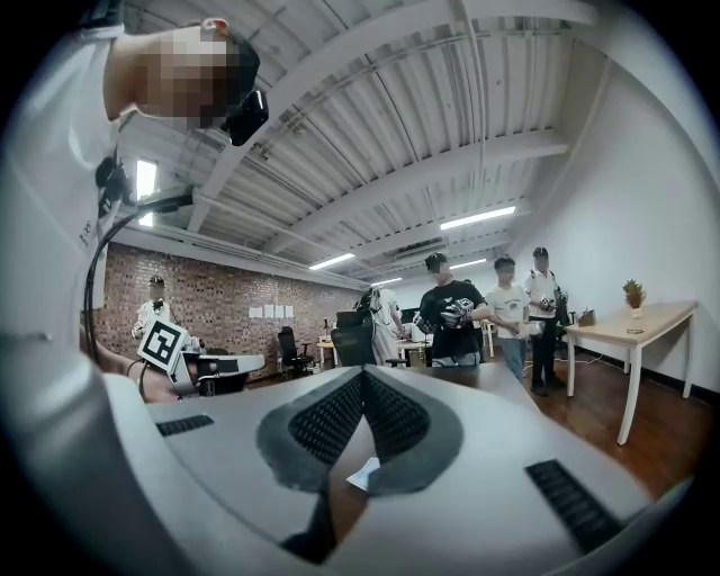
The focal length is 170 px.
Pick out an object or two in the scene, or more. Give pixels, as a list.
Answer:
- small plant (636, 296)

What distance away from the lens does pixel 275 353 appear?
11.626 feet

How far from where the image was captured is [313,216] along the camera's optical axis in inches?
106.72

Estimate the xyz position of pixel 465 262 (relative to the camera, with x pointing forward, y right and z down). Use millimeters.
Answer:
(4625, 3179, -655)

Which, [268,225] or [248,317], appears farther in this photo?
[248,317]

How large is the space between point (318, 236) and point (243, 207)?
166.0cm

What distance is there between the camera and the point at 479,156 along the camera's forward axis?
142.3cm

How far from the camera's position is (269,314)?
3.652m

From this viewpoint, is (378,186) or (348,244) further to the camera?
(348,244)

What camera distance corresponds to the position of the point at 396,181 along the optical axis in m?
1.966

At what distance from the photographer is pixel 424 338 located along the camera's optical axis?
2.207 metres

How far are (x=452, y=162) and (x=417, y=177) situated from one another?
45.7cm

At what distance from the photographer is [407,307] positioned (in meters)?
5.776

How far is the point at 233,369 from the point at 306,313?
15.288ft

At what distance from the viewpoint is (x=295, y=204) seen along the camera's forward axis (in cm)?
250.1

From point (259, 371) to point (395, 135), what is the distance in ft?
15.221

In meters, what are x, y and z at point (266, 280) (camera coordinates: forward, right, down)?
(3.752, -2.233, -0.088)

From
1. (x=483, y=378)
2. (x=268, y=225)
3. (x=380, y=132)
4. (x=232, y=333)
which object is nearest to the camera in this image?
(x=483, y=378)
